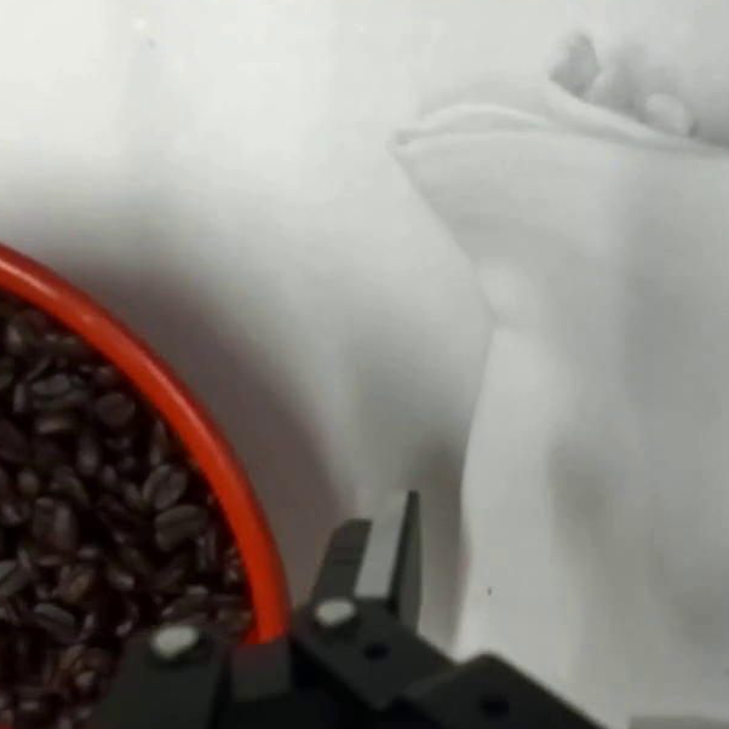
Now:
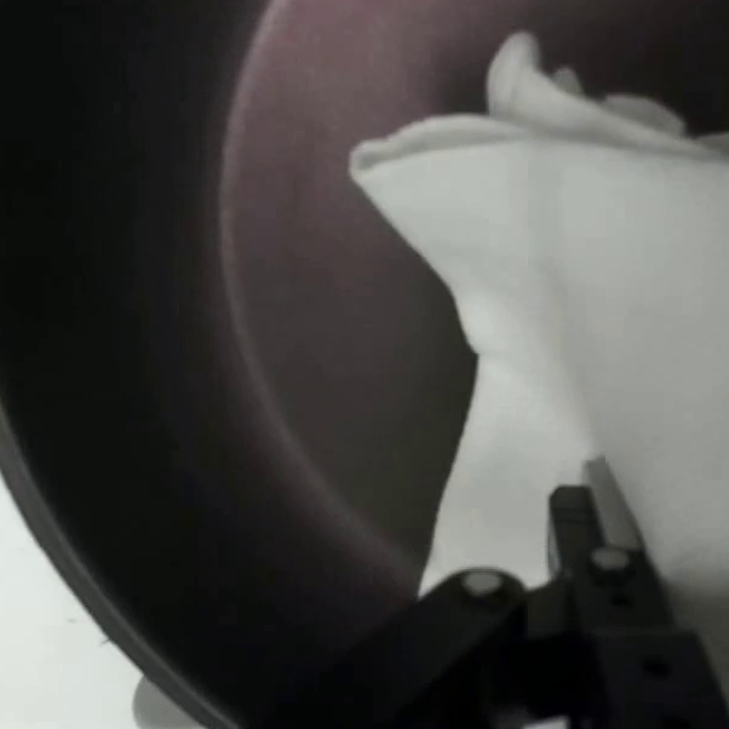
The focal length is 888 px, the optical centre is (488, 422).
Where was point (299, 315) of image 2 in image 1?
out of view
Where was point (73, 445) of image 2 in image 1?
out of view
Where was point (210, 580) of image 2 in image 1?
out of view
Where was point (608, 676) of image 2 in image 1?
on the gripper
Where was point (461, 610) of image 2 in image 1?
on the gripper
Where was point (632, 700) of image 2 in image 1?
on the gripper
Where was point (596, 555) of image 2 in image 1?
on the gripper
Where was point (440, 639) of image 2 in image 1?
on the gripper
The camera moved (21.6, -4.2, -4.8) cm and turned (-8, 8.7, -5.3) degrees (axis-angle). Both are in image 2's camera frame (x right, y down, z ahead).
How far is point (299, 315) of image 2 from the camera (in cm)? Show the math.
In image 1: out of view, so can't triangulate
Depth ≈ 23.9 cm
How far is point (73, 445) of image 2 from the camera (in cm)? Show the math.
In image 1: out of view, so can't triangulate
Depth ≈ 21.0 cm
